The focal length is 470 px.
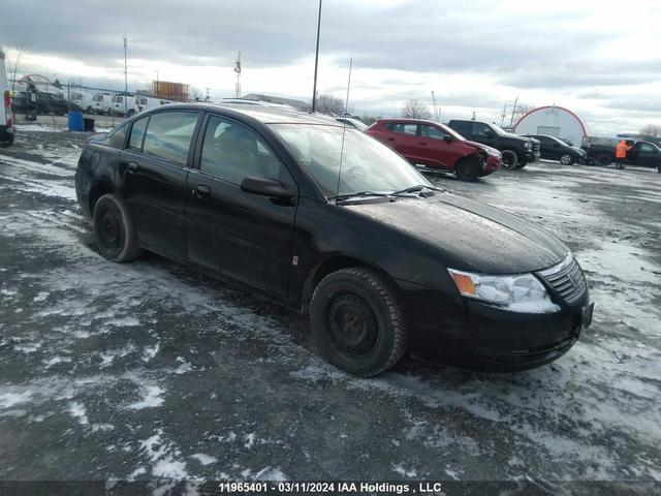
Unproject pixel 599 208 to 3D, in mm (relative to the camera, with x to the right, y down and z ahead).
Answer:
(6027, -891, 10633)

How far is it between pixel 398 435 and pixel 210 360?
1263 mm

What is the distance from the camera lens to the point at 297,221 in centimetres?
307

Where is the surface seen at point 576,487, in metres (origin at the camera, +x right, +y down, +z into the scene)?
(1.14, 1.10, 2.19)

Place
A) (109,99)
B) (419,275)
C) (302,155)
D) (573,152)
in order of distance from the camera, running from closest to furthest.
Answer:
(419,275) < (302,155) < (573,152) < (109,99)

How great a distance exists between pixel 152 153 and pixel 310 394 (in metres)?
2.58

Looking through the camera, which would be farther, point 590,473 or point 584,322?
point 584,322

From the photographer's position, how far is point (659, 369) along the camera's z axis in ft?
10.8

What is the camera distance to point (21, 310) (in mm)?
3438

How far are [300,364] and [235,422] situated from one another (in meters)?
0.68

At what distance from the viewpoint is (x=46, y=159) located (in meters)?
10.9

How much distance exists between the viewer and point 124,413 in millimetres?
2430

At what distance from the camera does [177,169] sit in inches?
149

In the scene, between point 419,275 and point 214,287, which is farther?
point 214,287

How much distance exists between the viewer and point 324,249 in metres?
2.94

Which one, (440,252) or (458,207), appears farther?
(458,207)

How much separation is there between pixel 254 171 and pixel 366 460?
204cm

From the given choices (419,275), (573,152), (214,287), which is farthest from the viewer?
(573,152)

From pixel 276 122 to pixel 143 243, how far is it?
170cm

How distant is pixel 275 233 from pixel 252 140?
76 centimetres

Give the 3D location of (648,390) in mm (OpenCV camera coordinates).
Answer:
(2018, 902, 3016)

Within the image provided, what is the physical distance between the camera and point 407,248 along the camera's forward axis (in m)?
2.68

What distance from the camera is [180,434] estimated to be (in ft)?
7.59
